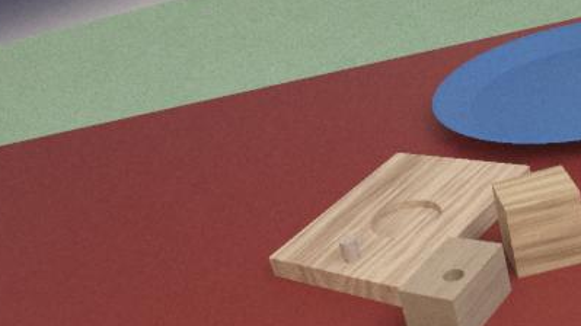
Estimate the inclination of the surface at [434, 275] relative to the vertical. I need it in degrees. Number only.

89

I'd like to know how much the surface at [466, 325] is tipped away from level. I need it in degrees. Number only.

89

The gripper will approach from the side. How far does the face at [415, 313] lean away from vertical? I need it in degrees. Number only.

0

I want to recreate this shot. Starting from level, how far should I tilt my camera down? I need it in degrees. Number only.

23

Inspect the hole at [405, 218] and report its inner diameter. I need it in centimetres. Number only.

5

